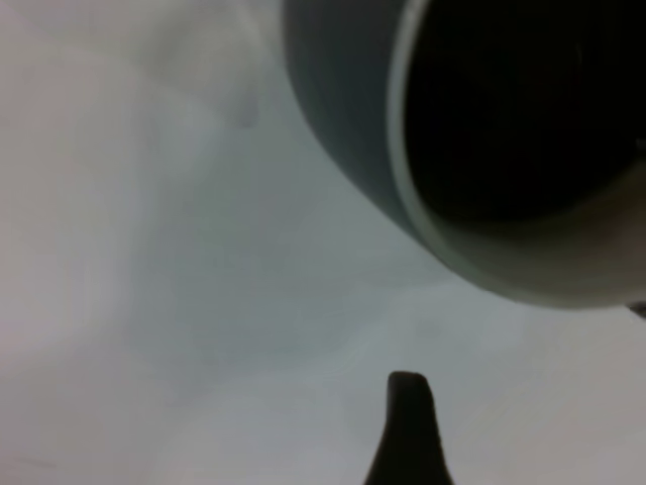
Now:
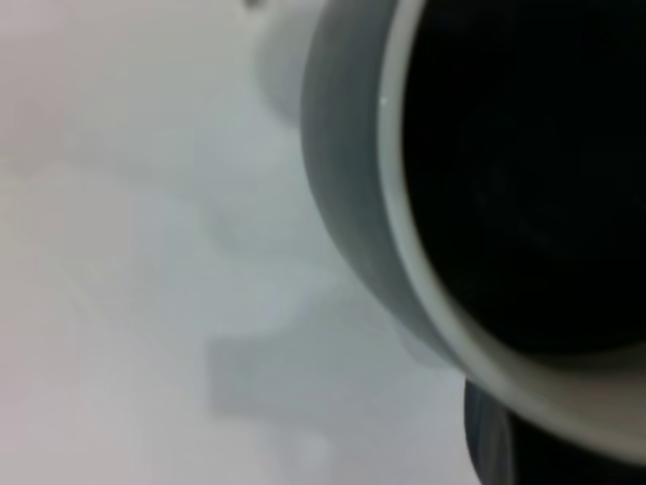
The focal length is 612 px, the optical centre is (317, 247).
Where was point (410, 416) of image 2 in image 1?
out of view
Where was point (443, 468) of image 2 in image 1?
out of view
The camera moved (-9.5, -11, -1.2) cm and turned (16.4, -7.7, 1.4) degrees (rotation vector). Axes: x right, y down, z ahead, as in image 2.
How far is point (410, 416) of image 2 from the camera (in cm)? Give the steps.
In image 1: out of view, so can't triangulate
Depth by eye ≈ 17.8 cm
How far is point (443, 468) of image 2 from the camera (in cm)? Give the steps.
In image 1: out of view, so can't triangulate
Depth by eye ≈ 18.2 cm
